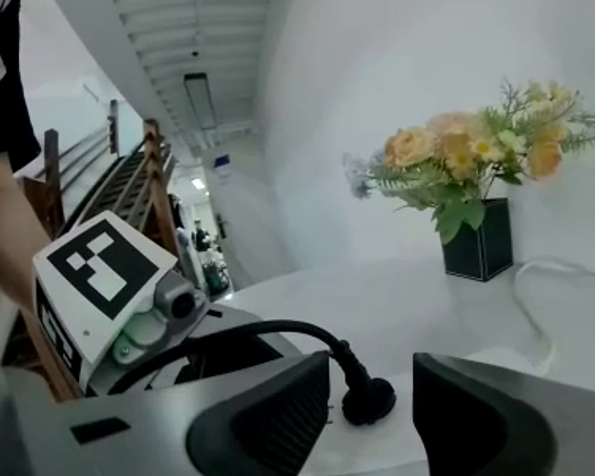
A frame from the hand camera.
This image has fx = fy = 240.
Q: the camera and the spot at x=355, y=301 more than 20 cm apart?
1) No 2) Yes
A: 2
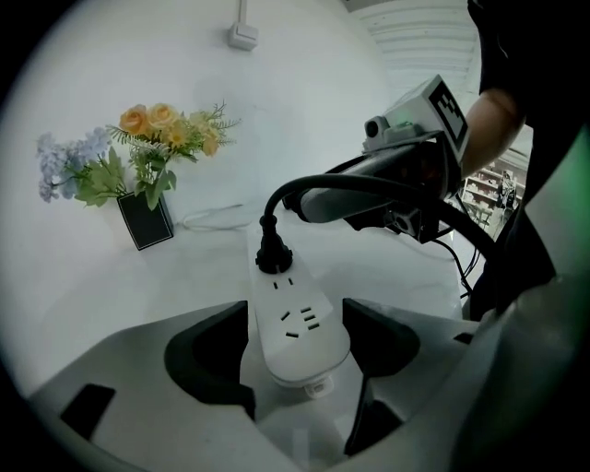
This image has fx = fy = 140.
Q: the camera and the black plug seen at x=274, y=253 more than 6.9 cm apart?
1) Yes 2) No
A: 1
